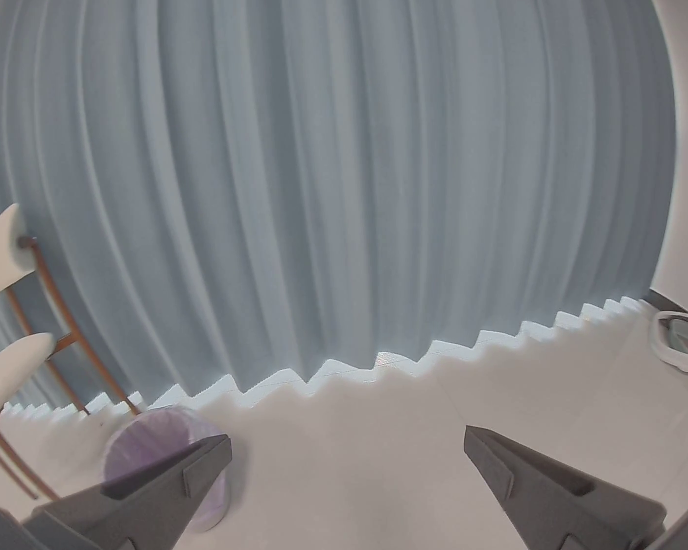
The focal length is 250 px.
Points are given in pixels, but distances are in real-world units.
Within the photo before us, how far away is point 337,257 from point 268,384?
529 mm

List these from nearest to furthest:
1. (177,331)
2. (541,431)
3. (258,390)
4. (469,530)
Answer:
(469,530)
(541,431)
(177,331)
(258,390)

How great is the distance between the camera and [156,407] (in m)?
0.730

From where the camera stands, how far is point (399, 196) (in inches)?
26.14

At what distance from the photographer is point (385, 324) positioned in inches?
31.79

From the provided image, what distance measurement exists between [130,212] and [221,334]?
412 millimetres

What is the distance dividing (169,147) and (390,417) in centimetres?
88.3

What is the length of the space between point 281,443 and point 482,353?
2.553 feet

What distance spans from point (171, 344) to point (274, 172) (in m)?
0.586

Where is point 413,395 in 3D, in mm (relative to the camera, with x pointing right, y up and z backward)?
(220, -373, -716)

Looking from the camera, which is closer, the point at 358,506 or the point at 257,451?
the point at 358,506

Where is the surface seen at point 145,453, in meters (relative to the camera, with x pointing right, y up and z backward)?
(-0.454, -0.379, -0.385)

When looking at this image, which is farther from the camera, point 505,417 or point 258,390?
point 258,390

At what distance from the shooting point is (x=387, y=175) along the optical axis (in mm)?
651

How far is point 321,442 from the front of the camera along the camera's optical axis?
0.593 m

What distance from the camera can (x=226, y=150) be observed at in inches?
22.39

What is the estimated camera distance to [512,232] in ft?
2.412

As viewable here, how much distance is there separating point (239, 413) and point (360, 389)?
411 mm

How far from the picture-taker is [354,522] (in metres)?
0.381

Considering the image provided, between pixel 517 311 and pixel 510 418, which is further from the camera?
pixel 517 311

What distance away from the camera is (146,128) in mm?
498

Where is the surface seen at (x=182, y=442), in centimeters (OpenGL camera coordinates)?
(-36.3, -35.5, -42.1)

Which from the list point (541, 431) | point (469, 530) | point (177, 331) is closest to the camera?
point (469, 530)
